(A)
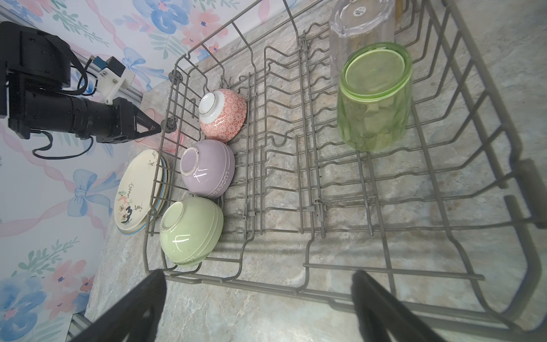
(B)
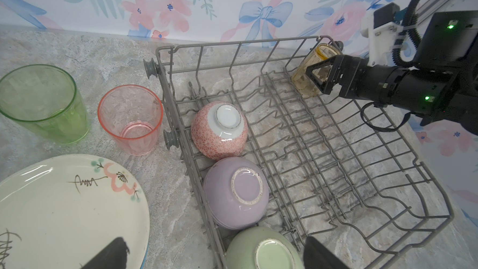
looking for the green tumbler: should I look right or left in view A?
right
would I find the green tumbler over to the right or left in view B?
left
